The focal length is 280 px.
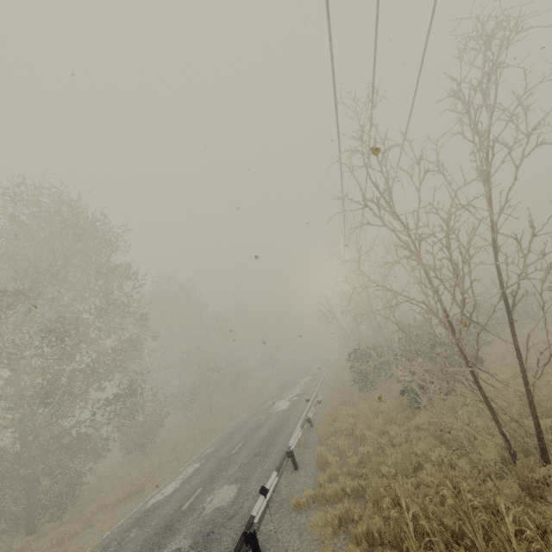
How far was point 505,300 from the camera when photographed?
7.13 metres

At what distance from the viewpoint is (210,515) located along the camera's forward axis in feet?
32.1

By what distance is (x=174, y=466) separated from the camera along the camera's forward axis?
59.4ft

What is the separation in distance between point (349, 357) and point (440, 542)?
15.5 m

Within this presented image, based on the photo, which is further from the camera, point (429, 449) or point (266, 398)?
point (266, 398)

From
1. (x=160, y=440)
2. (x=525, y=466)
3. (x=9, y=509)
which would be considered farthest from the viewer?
(x=160, y=440)

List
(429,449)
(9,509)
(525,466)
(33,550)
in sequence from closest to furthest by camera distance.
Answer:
1. (525,466)
2. (429,449)
3. (33,550)
4. (9,509)

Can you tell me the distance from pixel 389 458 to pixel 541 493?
362 centimetres

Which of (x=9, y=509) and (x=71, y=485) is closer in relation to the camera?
(x=9, y=509)

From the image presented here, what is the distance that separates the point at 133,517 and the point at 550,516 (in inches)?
575

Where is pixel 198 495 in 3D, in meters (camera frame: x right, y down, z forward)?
(-3.26, 9.28, 11.67)

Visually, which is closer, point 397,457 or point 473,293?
point 473,293

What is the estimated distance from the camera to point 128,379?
65.3 feet

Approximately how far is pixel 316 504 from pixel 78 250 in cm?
1686

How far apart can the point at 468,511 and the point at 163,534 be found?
9.67 m

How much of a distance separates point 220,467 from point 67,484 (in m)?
10.3

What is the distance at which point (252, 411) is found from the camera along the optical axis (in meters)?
26.1

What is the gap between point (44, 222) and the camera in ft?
50.5

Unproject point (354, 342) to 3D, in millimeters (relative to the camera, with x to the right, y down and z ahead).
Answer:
(6764, 5729, 23656)

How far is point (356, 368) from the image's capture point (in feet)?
64.3

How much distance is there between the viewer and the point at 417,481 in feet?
26.7

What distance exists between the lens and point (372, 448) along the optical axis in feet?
33.6
